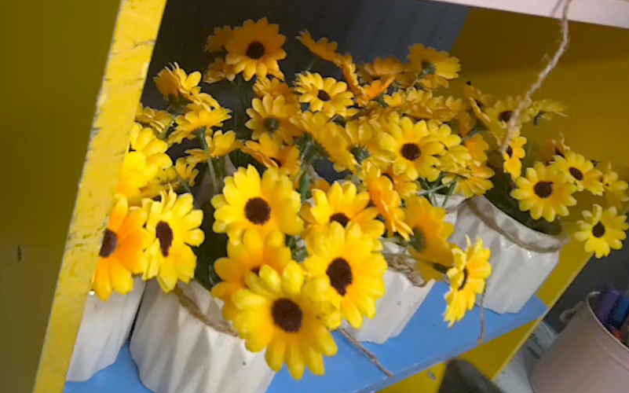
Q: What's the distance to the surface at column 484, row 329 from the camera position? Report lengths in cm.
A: The range from the camera to the surface at column 484, row 329 is 51.5 cm.
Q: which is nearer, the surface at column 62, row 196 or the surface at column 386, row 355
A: Of the surface at column 62, row 196 and the surface at column 386, row 355, nearest the camera position is the surface at column 62, row 196.
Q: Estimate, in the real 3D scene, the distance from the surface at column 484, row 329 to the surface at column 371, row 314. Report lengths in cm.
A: The segment joining the surface at column 484, row 329 and the surface at column 371, row 314 has a length of 30.7 cm.
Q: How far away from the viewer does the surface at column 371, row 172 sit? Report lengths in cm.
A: Relative to the camera, the surface at column 371, row 172 sits at a depth of 27.6 cm.
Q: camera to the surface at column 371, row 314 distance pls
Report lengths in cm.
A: Relative to the camera, the surface at column 371, row 314 sits at a depth of 23.4 cm.
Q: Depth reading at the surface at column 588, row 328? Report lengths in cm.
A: The surface at column 588, row 328 appears at a camera distance of 67.8 cm.
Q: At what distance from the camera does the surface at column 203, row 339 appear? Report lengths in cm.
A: The distance from the camera to the surface at column 203, row 339 is 29.1 cm.
